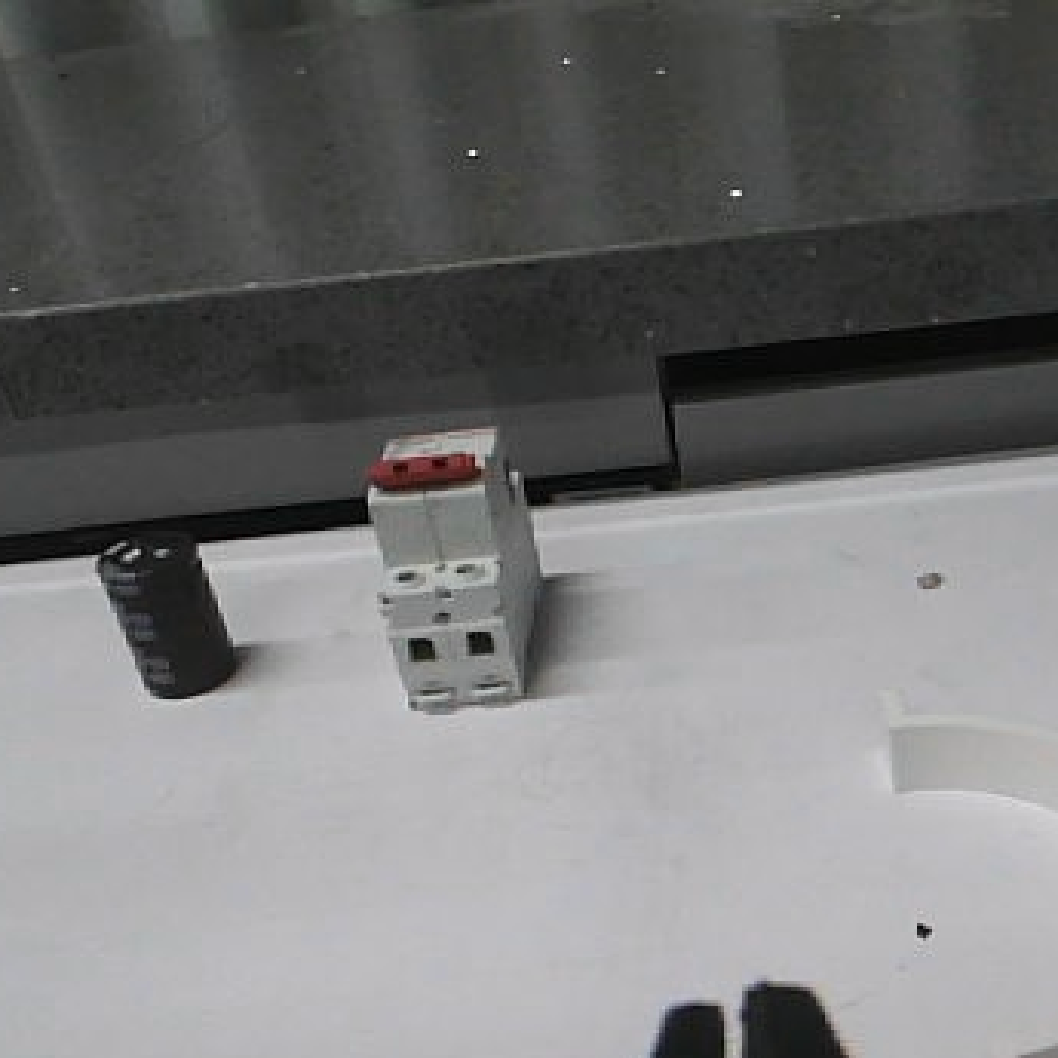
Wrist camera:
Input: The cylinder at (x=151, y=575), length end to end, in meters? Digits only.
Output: 0.053
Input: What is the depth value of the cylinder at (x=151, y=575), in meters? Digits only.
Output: 0.462
